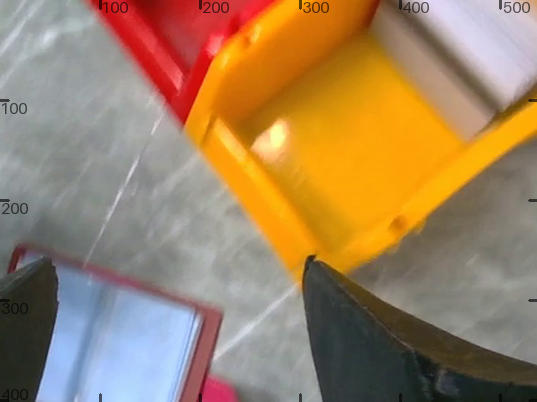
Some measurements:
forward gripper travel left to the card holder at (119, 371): 4.4 centimetres.
